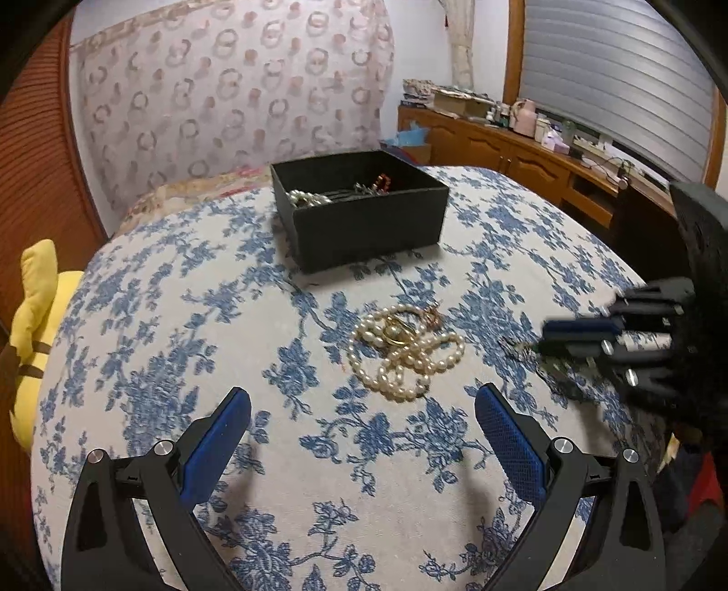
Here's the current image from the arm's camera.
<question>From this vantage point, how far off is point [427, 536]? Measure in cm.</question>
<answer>It's 9.3 cm away.</answer>
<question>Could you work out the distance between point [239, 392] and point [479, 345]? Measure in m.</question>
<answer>Somewhere around 0.143 m.</answer>
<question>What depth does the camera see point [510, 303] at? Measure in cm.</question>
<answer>19.7 cm or so.</answer>
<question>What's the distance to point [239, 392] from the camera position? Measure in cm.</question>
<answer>Around 10.4 cm.</answer>
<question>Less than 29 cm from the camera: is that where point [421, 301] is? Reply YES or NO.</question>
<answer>YES</answer>
